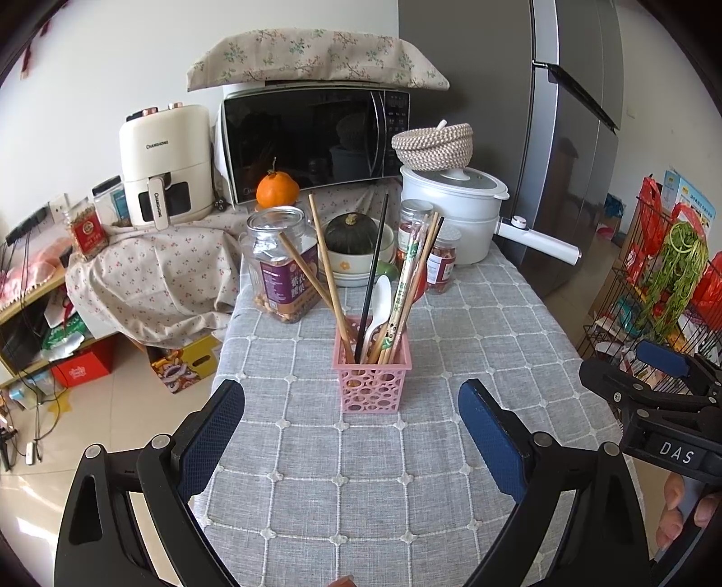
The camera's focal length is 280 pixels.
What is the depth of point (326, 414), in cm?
33.0
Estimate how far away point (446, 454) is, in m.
0.28
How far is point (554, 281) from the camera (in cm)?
96.0
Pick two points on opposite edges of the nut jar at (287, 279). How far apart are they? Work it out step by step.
Physical size ~ 18.9 cm
Opposite edges: (270, 207), (297, 321)
Size in the image = sqrt((297 - 270)**2 + (321 - 207)**2) = 117 px
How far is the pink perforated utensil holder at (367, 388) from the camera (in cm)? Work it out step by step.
Physical size ~ 7.2 cm
Opposite edges: (336, 370), (406, 373)
Size in the image = sqrt((406 - 336)**2 + (373 - 370)**2) = 70 px
Depth = focal length * physical size / size in the image = 280 * 7.2 / 70 = 28.8 cm
